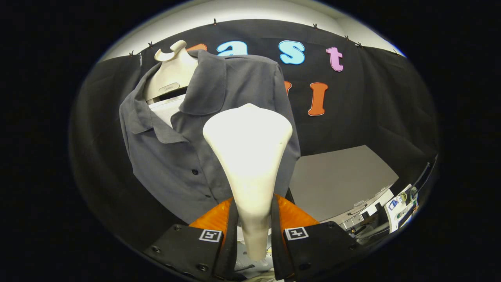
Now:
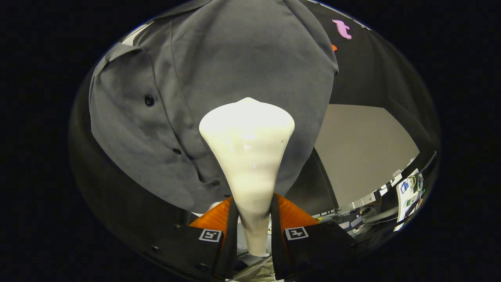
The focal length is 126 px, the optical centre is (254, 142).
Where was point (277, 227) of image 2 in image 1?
on the gripper
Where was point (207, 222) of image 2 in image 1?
on the gripper
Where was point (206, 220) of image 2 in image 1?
on the gripper
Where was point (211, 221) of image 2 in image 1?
on the gripper
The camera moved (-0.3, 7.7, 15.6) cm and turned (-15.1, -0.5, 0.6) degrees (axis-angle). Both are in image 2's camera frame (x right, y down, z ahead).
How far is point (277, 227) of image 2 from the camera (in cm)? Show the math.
Match in image 1: it moves with the camera, so can't triangulate
Estimated depth: about 7.3 cm
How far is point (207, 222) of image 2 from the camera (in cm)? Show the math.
Match in image 1: it moves with the camera, so can't triangulate
Estimated depth: about 7.8 cm
